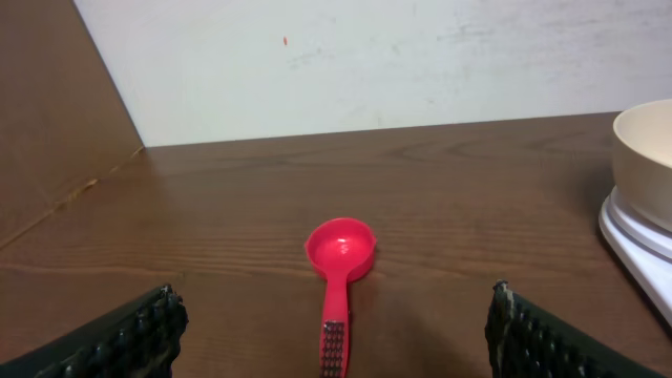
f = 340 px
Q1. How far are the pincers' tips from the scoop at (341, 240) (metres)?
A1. 0.258m

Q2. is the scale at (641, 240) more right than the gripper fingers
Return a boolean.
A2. true

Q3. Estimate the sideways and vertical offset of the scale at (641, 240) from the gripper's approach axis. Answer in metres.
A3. 0.239m right / 0.081m down

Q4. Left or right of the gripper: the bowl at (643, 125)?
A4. right

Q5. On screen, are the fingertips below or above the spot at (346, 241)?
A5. below

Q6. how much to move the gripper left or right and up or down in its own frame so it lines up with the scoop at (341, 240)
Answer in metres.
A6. 0.004m right / 0.130m down

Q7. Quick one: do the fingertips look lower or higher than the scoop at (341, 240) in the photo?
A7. lower

